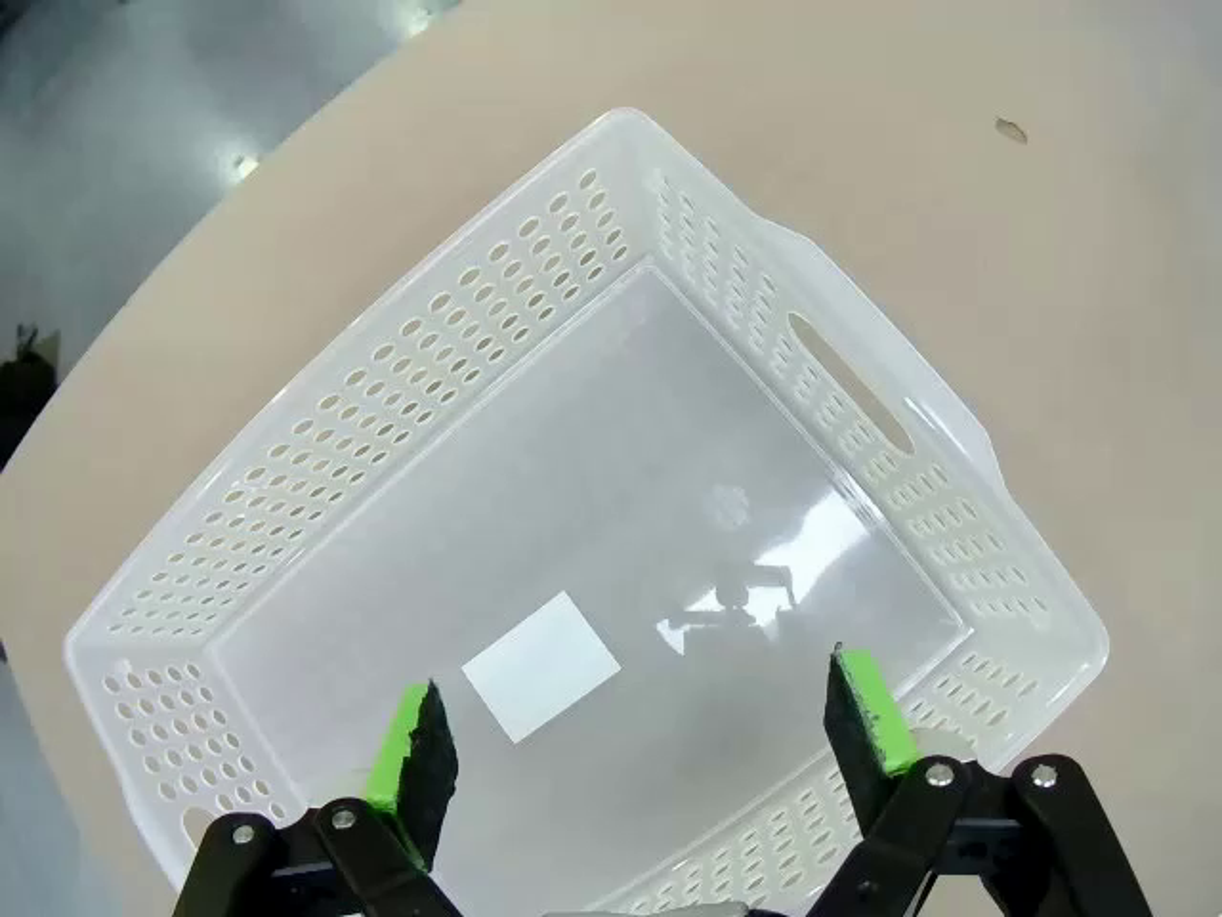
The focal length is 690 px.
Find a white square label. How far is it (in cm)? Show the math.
Position in the image: (539, 665)
Edge pixels: (511, 630), (568, 707)
Span in pixels = sqrt((568 - 511)^2 + (707 - 630)^2) = 96 px
True span ≈ 3.5 cm
Depth = focal length * true span / span in pixels = 690 * 3.5 / 96 = 25.2 cm
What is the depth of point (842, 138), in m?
0.249
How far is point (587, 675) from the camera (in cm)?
24.1
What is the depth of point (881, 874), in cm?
6.6
